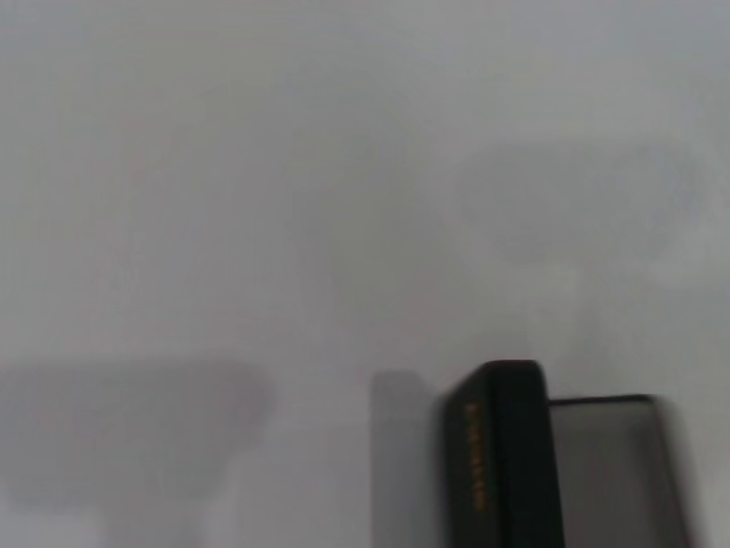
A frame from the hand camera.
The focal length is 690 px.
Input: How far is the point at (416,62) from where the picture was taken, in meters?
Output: About 0.333 meters
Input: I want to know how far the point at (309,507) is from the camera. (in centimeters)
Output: About 25.2 centimeters
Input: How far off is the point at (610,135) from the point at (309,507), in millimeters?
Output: About 212 millimeters
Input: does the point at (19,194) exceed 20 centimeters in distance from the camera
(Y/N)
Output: Y
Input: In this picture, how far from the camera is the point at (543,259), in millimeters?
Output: About 299 millimeters
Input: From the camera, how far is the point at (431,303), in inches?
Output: About 11.4 inches
